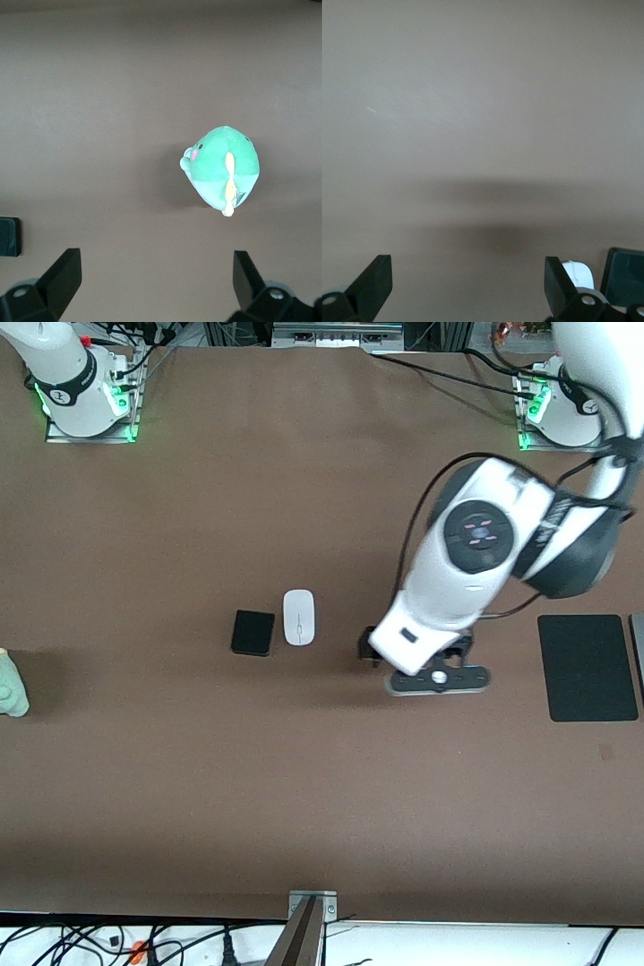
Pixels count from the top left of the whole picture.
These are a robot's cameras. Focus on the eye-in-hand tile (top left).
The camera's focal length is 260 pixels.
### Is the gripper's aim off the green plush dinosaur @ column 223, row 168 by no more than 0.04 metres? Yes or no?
No.

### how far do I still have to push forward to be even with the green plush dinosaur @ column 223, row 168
That'd be 20 centimetres.

